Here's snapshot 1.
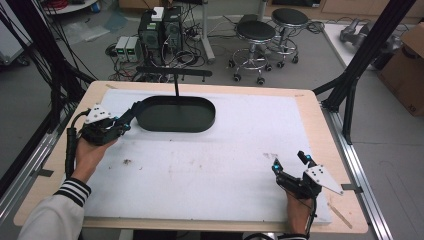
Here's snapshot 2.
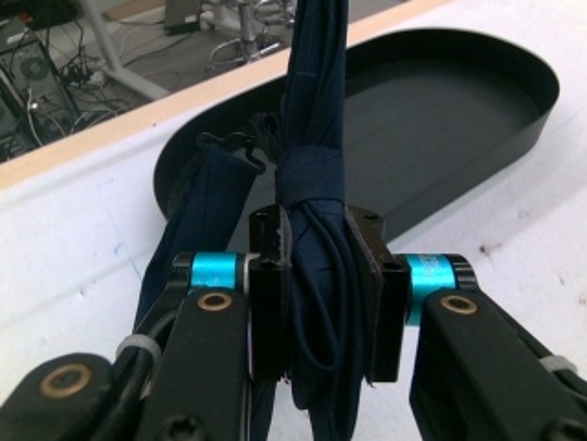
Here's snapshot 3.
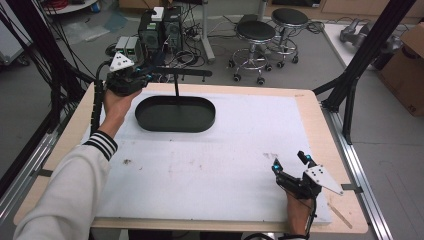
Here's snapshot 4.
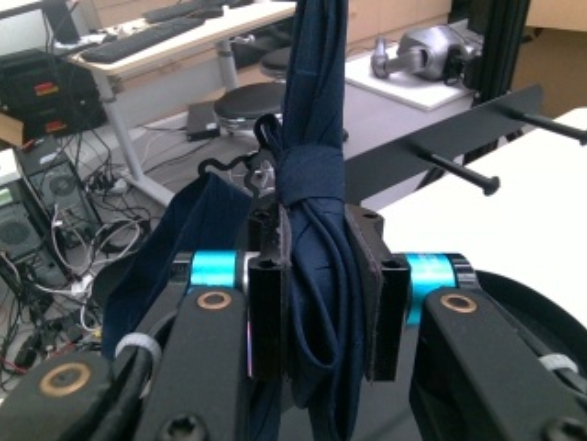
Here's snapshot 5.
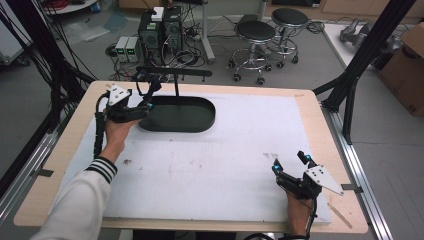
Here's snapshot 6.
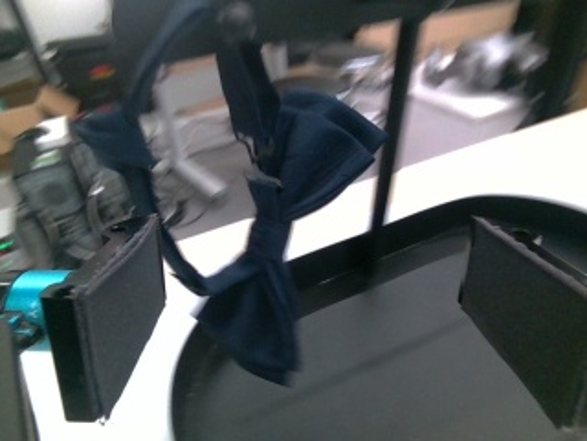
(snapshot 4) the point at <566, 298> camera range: 13.5 inches
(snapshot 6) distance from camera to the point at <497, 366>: 8.8 inches
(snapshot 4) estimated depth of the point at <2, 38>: 88.6 inches
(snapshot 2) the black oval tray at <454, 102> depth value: 12.8 inches
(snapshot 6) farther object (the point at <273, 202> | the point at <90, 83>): the point at <90, 83>
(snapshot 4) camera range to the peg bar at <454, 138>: 8.0 inches
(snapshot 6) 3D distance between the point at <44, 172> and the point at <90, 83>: 56.3 inches
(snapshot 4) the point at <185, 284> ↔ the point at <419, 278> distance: 1.9 inches
